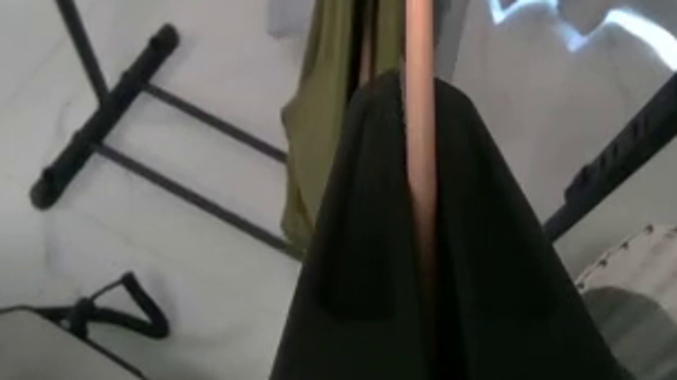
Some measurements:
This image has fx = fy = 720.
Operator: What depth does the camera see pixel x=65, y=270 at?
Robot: approximately 120.3 centimetres
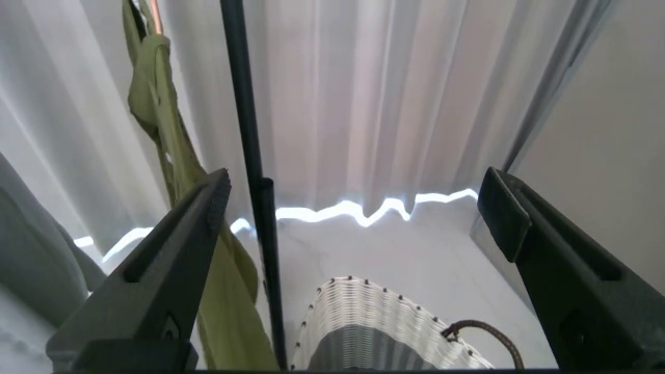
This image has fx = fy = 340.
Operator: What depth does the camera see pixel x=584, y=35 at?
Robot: approximately 107.5 centimetres
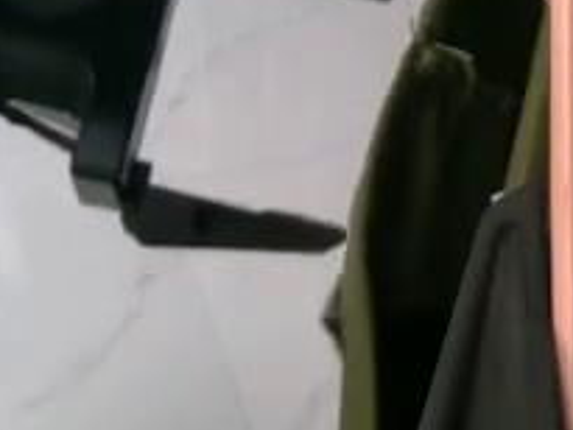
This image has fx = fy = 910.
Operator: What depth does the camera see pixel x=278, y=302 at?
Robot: approximately 160.5 centimetres
